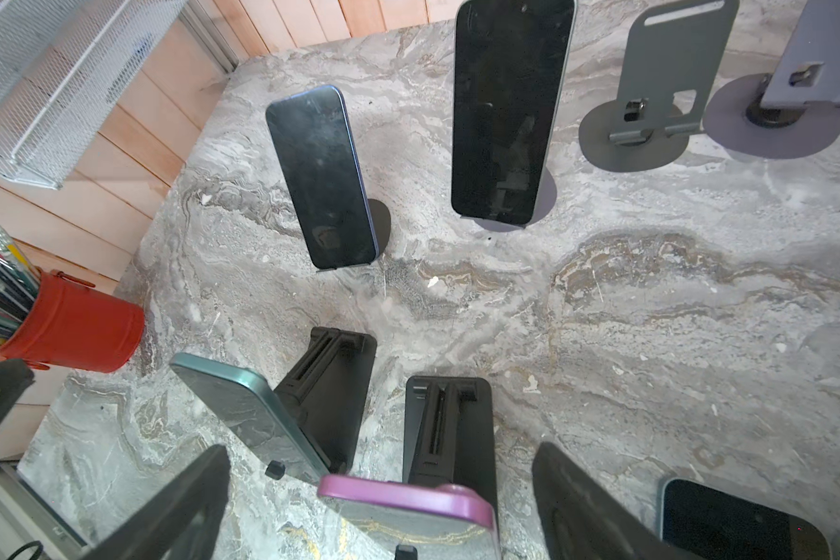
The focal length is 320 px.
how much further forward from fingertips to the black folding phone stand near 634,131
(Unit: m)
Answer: 0.219m
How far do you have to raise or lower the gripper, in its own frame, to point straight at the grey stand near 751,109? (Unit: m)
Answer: up 0.088m
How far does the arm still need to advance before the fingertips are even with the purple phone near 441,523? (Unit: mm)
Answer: 9mm
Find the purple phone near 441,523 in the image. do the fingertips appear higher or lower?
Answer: higher
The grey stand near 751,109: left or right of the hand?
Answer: right
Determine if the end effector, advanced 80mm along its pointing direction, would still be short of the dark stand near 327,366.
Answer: yes
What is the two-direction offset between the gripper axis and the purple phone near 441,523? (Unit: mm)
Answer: right 22mm, then down 45mm
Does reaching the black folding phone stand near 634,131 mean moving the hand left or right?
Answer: right
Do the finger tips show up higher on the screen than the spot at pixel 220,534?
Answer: yes
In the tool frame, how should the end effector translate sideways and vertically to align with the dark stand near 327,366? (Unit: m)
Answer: left 0.050m, then down 0.095m
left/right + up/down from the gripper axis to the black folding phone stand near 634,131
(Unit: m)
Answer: right 0.201m, then up 0.074m
